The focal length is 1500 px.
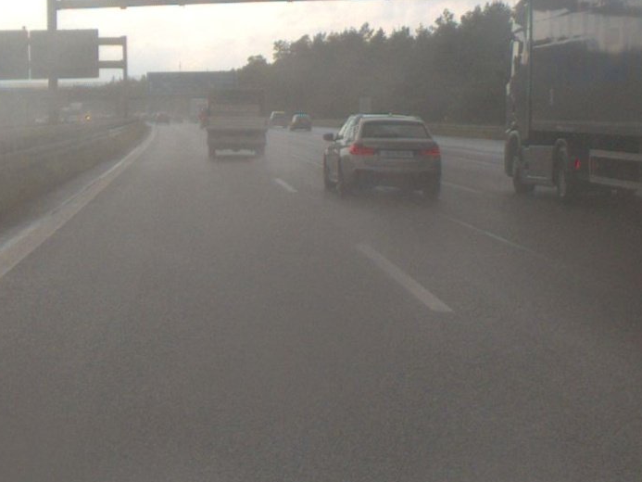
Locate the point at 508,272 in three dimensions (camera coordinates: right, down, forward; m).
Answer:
(1.80, 0.28, 14.66)

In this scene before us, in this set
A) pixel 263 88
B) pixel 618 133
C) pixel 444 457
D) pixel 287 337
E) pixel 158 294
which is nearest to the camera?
pixel 444 457

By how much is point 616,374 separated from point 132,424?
3074 millimetres

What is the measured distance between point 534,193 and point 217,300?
13399 millimetres

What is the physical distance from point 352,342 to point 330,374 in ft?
4.31

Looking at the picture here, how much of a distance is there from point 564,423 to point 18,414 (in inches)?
106

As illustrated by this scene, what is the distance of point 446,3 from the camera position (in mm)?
53543

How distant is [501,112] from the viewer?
25.7 meters

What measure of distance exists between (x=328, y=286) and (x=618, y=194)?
12467 mm

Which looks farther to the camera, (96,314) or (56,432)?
(96,314)

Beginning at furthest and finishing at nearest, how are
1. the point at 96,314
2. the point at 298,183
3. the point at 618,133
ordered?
the point at 298,183
the point at 618,133
the point at 96,314

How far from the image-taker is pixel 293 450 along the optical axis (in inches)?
271

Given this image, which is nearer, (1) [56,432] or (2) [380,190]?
(1) [56,432]

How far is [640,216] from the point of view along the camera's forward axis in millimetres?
24362

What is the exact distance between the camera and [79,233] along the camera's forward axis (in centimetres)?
1858

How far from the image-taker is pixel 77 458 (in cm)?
659

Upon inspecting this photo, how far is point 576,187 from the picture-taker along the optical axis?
24647 millimetres

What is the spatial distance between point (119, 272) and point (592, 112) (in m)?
12.4

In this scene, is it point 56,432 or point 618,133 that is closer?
point 56,432

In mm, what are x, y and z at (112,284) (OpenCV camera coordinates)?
(-1829, 362, 13120)

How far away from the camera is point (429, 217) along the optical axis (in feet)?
84.3

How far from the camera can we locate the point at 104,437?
7260 millimetres

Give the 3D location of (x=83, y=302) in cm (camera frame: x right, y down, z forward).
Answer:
(-185, 46, 1166)
